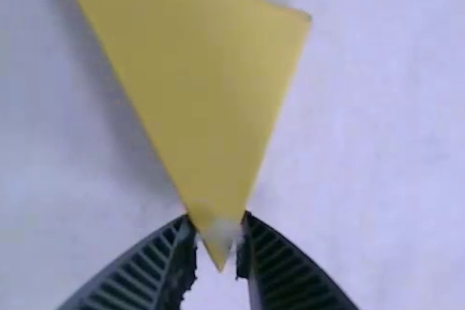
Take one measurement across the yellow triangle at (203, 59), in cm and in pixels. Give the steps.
Real size ≈ 4.8 cm
Opposite edges: (129, 98), (297, 10)
Size in the image = √((297 − 129)² + (98 − 10)²) = 190 px
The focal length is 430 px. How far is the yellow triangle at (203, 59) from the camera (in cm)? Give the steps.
Distance from the camera = focal length × real size ÷ size in the image = 430 × 4.8 ÷ 190 = 10.9 cm
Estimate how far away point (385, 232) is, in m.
0.139
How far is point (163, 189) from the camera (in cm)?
13.0
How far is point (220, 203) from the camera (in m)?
0.116
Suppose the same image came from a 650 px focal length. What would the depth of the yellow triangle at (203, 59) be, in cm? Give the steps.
Distance from the camera = focal length × real size ÷ size in the image = 650 × 4.8 ÷ 190 = 16.4 cm
